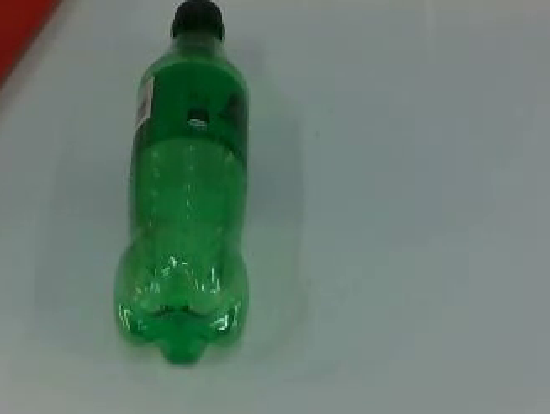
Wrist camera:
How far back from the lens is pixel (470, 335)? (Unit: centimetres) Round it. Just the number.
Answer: 50
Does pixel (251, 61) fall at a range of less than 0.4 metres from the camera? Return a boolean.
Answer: false
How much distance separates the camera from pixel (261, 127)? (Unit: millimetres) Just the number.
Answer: 601
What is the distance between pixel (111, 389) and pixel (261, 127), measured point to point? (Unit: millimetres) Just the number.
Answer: 201
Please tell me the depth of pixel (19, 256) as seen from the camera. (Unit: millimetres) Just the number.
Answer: 520
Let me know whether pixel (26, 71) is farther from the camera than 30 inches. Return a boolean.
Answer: false
